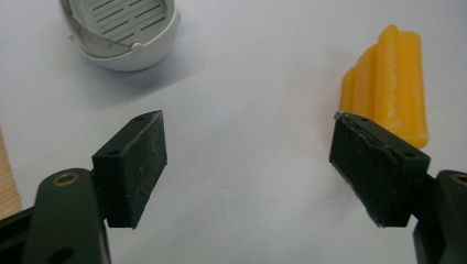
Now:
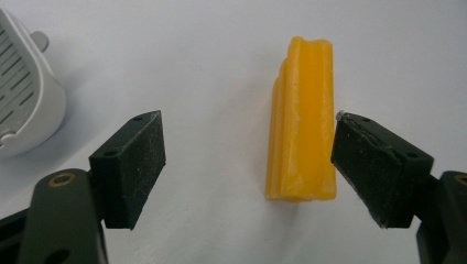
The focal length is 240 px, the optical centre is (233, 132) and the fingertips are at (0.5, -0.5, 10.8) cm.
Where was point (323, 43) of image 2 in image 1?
[412, 34]
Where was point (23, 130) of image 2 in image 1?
[149, 44]
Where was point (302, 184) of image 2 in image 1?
[400, 126]
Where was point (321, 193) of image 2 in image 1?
[416, 137]
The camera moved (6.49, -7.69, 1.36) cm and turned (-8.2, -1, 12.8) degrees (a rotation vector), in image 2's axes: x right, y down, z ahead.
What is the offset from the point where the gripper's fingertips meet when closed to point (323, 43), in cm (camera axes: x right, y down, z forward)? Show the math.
Same point in image 1: (412, 34)
Lens distortion: small
With the camera's turn undone = (412, 34) rotated by (8.2, 1, -12.8) degrees = (402, -53)
Shift in y = -53 - 43 = -96 px
Pixels from centre = -53 - 132 = -185 px
Depth = (focal length * move down - pixels from centre * move ahead) / shift = (240 * (-7.69) - (-185) * 1.36) / (-96) = (-1845.6 - (-251.6)) / (-96) = -1594 / (-96) = 16.6 cm
Right of the camera = (x - centre x) * depth / focal length = (323 - 233) * 16.6 / 240 = 6.2 cm
Down from the camera = (y - centre y) * depth / focal length = (43 - 132) * 16.6 / 240 = -6.2 cm
From the fingertips = (right, down, depth) - fingertips = (6.2, -6.2, 16.6) - (0.5, -0.5, 10.8) = (5.7, -5.7, 5.8) cm
If I closed now, would that point be between the fingertips? no
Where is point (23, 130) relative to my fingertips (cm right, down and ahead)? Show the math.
Same point in image 1: (149, 44)
Lens distortion: small
With the camera's turn undone = (149, 44) rotated by (8.2, 1, -12.8) degrees = (127, 26)
Shift in x = 127 - 23 = 104 px
Pixels from centre = 127 - 233 = -106 px
Depth = (focal length * move right - pixels from centre * move ahead) / shift = (240 * 6.49 - (-106) * 1.36) / 104 = (1557.6 - (-144.16)) / 104 = 1701.76 / 104 = 16.4 cm
Right of the camera = (x - centre x) * depth / focal length = (23 - 233) * 16.4 / 240 = -14.3 cm
Down from the camera = (y - centre y) * depth / focal length = (130 - 132) * 16.4 / 240 = -0.1 cm
From the fingertips = (right, down, depth) - fingertips = (-14.3, -0.1, 16.4) - (0.5, -0.5, 10.8) = (-14.8, 0.4, 5.6) cm
If I closed now, would that point be between the fingertips? no
